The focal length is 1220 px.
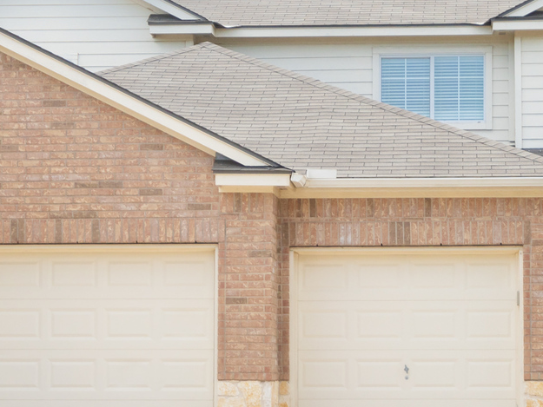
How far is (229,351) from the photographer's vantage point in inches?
550

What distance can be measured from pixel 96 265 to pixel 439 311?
411cm

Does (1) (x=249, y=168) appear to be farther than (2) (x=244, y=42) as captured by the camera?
No

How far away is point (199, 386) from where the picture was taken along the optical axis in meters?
14.2

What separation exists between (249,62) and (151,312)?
5.33 m

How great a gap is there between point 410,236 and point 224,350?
2.58 meters

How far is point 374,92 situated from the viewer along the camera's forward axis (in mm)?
20360

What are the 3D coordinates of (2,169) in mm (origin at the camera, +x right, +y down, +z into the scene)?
(-3141, -399, 14252)

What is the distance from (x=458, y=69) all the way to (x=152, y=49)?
5180mm

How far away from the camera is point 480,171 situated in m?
14.2

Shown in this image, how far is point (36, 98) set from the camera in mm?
14216

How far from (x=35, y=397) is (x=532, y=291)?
594 centimetres

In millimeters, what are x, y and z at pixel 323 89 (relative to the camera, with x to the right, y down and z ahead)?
(742, -1620, 17232)

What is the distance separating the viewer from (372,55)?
20.4 m

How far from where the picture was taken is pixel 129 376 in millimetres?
14284

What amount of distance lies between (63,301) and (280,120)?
3.84 metres

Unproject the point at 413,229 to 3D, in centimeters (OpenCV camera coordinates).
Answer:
(168, 31, 1445)

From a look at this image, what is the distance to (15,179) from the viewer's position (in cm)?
1423

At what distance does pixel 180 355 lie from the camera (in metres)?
14.2

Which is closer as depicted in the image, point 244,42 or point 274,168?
point 274,168

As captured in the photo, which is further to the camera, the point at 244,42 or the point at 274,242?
the point at 244,42
